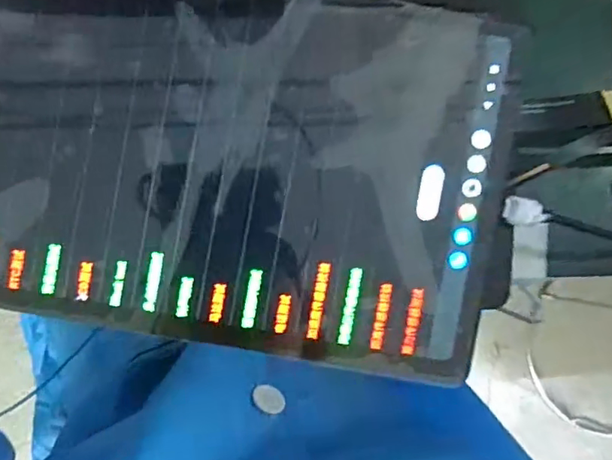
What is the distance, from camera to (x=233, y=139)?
207 mm

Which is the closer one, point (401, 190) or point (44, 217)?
point (44, 217)

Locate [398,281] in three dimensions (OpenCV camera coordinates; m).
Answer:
(0.037, 0.021, 0.225)

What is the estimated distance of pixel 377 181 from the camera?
0.222m

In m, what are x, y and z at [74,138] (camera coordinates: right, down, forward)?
(-0.091, -0.036, 0.192)

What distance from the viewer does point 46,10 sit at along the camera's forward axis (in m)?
0.188

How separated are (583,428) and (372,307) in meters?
1.076

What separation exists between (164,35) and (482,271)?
6.42 inches

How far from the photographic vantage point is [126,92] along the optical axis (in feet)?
0.640

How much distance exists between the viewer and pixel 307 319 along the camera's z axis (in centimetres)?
21.7

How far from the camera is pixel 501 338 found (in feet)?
3.648

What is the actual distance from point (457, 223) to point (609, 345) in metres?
0.954

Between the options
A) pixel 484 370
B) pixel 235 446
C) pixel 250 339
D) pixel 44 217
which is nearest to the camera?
pixel 44 217

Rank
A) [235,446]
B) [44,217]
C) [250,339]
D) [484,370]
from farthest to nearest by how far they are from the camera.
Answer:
[484,370]
[235,446]
[250,339]
[44,217]

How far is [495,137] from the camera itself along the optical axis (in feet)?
0.766

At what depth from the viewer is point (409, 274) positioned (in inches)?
8.89

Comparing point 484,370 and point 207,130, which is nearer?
point 207,130

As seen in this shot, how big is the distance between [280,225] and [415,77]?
8.1cm

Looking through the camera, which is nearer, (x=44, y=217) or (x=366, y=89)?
(x=44, y=217)

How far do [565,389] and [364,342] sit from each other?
42.22 inches

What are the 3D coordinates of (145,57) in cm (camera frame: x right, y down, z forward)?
(-6.3, -6.8, 19.7)

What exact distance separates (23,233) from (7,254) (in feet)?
0.035

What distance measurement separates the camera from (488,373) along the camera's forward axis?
44.38 inches
